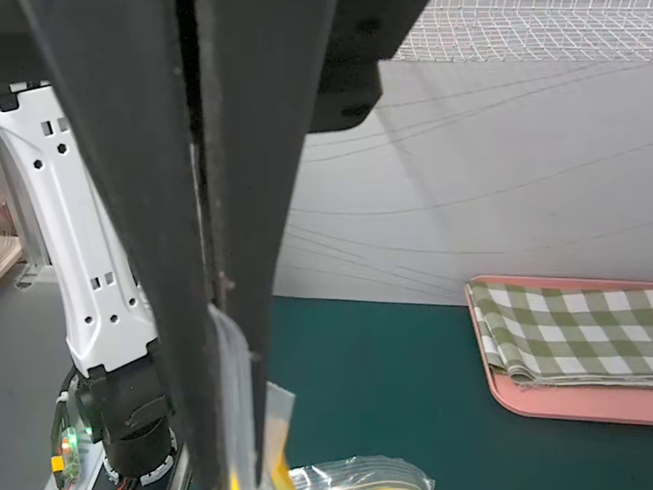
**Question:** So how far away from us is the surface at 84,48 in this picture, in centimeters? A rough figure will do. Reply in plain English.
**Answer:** The estimated depth of the surface at 84,48 from the camera is 7 cm.

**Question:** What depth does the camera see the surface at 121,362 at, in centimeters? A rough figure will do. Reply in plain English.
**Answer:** Looking through the camera, the surface at 121,362 is about 38 cm away.

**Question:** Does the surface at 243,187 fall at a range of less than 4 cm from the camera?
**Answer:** no

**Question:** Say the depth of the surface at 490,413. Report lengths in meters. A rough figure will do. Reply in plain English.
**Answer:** From the viewpoint of this photo, the surface at 490,413 is 0.60 m away.

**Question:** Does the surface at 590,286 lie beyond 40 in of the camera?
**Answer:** no

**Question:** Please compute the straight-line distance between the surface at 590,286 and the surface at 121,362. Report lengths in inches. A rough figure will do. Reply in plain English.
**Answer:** From the surface at 590,286 to the surface at 121,362 it is 24 in.

